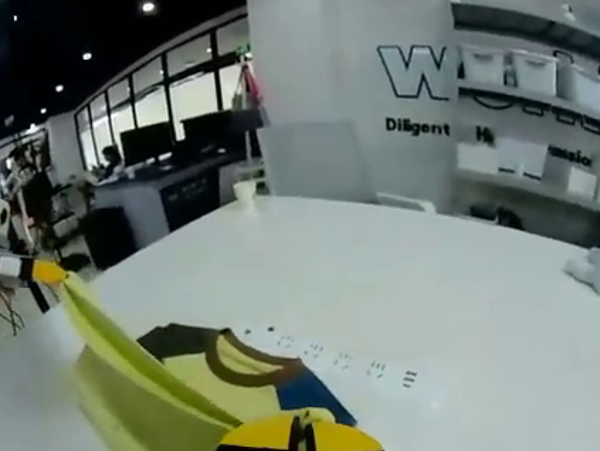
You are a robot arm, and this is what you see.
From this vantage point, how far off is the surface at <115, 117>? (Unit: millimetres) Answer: Approximately 4572 mm
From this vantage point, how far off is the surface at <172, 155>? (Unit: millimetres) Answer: Approximately 2752 mm
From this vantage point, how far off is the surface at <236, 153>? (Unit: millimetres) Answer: Approximately 2524 mm
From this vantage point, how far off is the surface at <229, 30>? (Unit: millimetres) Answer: Approximately 3090 mm
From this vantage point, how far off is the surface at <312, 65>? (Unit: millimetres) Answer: Approximately 2253 mm
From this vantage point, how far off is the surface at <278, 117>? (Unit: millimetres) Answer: Approximately 2500 mm
